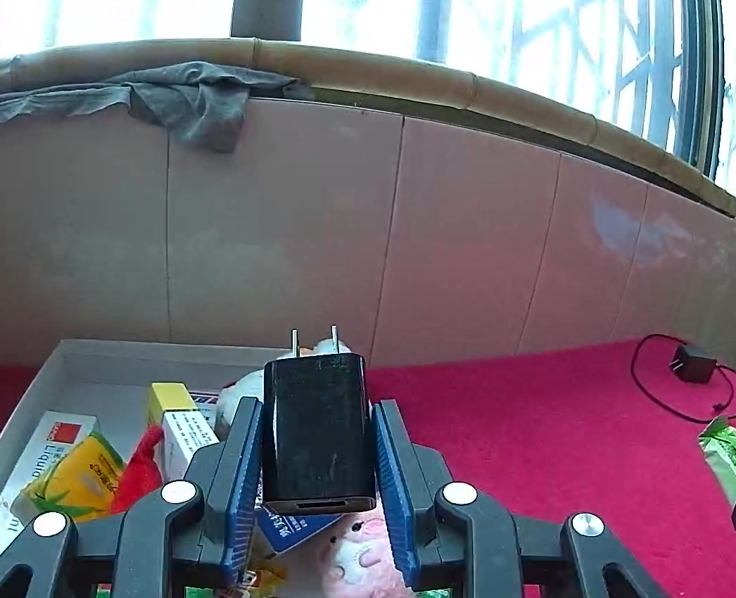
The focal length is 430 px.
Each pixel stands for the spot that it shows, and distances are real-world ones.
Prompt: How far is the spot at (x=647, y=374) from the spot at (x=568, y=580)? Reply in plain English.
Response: Straight-line distance, the spot at (x=647, y=374) to the spot at (x=568, y=580): 58 centimeters.

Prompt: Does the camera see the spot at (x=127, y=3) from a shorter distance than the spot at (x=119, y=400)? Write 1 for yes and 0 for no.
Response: 0

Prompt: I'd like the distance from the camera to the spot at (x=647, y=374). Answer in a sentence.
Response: The estimated depth of the spot at (x=647, y=374) from the camera is 51 centimeters.

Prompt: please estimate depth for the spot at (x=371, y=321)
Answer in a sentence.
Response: The range from the camera to the spot at (x=371, y=321) is 43 centimeters.

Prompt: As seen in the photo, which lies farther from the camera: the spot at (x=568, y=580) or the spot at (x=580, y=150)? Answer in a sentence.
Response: Between the spot at (x=568, y=580) and the spot at (x=580, y=150), the object deeper in the scene is the spot at (x=580, y=150).

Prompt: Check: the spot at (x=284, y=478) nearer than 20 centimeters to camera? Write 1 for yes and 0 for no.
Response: 1

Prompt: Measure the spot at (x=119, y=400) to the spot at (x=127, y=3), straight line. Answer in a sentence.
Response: Going straight from the spot at (x=119, y=400) to the spot at (x=127, y=3) covers 49 centimeters.

